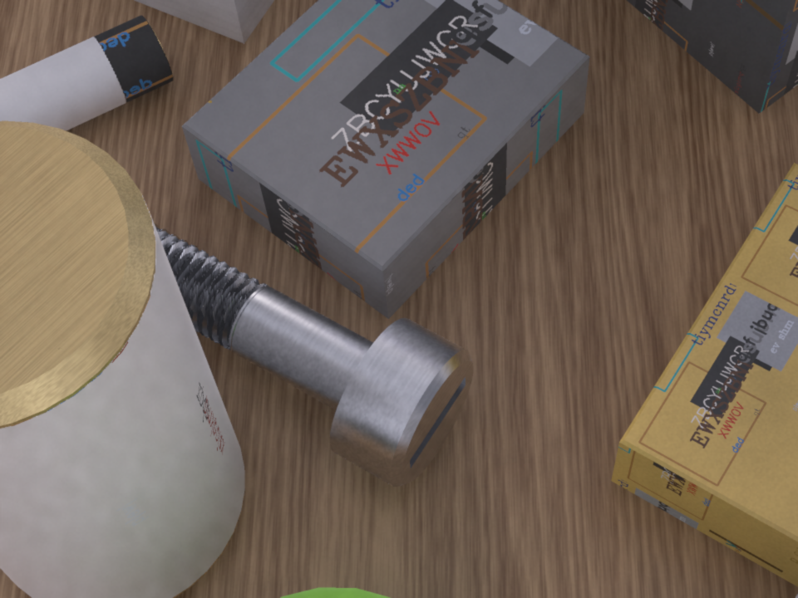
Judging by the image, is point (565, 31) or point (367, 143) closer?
point (367, 143)

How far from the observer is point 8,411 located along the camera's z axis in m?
0.251

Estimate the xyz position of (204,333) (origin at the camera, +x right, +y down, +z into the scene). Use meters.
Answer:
(-0.050, 0.009, 0.372)

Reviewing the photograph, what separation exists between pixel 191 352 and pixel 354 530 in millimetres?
86

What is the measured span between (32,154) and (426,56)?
0.495ft

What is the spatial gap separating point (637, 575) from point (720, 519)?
25 mm

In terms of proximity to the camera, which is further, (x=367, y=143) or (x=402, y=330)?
(x=367, y=143)

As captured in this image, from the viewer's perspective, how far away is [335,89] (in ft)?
1.291

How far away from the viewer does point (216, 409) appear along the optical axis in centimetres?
32.7

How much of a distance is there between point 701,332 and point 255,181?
4.80 inches

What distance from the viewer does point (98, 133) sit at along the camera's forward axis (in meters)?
0.425

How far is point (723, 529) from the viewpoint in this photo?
348 mm

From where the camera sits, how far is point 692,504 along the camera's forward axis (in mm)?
347

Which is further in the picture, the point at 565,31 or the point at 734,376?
the point at 565,31

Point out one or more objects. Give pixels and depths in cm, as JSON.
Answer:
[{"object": "bolt", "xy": [334, 365], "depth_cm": 35.3}]

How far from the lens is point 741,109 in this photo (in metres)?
0.417

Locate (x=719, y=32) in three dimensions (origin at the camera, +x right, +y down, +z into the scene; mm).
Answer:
(90, -75, 407)

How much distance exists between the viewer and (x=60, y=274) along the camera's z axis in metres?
0.260
